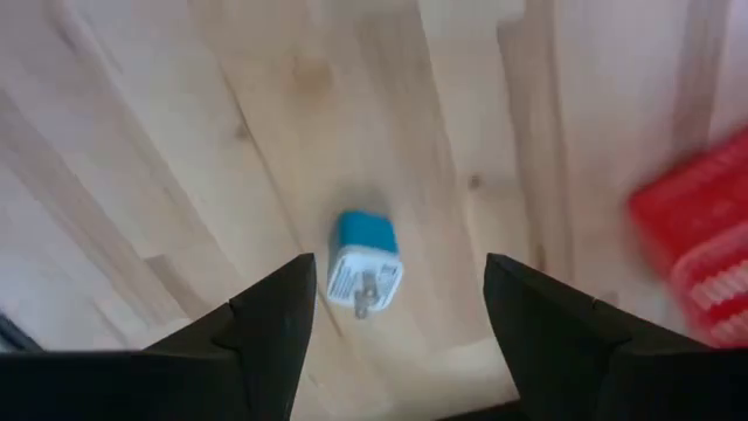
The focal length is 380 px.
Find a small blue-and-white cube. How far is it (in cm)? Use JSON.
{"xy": [365, 263], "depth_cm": 18.3}
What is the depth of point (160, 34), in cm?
15.6
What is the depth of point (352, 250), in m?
0.181
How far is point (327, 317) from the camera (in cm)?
25.3
